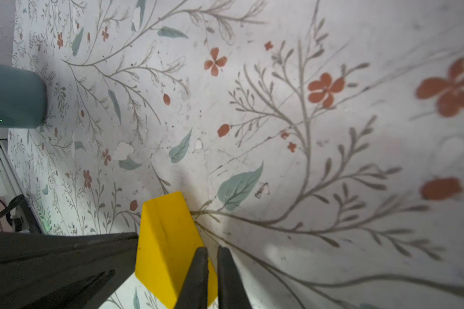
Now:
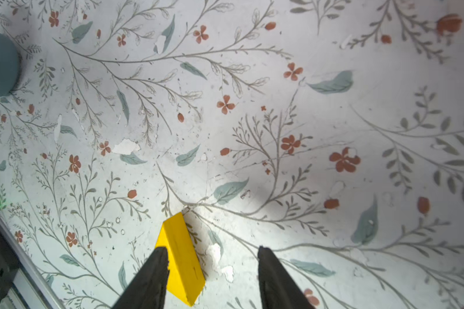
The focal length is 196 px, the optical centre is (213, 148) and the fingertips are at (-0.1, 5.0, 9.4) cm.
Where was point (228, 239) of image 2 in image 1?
[247, 263]
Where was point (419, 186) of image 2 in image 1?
out of view
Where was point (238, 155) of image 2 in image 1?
[243, 131]
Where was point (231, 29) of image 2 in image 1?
out of view
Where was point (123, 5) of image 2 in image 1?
out of view
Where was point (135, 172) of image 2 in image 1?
[133, 179]
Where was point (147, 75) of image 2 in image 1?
[130, 61]
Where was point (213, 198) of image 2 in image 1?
[219, 201]
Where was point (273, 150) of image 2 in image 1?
[295, 109]
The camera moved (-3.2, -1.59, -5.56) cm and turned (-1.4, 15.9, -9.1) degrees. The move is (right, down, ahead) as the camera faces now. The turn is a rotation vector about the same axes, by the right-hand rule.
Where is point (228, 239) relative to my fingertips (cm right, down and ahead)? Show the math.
In image 1: (247, 263)
Lens distortion: small
Corrected for the turn = (247, 263) rotated by (1.4, -15.9, 9.1) degrees = (174, 257)
Parallax in x = 174 − 228 = -54 px
Pixels from centre = 174 − 213 = -39 px
Depth = (focal length × move right − pixels from centre × move ahead) ÷ parallax = (196 × (-3.2) − (-39) × (-5.56)) ÷ (-54) = (-627.2 − 216.84) ÷ (-54) = -844.04 ÷ (-54) = 15.6 cm
Right of the camera ≈ 1.2 cm
Down from the camera ≈ 6.8 cm
From the fingertips = (right, down, depth) − fingertips = (1.2, 6.8, 15.6) − (-0.1, 5.0, 9.4) = (1.3, 1.8, 6.2) cm
Between the fingers? no
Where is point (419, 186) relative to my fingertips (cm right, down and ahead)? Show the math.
In image 1: out of view, so can't triangulate
Estimated depth ≈ 12.0 cm
Right of the camera ≈ 12.7 cm
Down from the camera ≈ 2.2 cm
From the fingertips = (right, down, depth) − fingertips = (12.7, 2.2, 12.0) − (-0.1, 5.0, 9.4) = (12.8, -2.8, 2.6) cm
Between the fingers? no
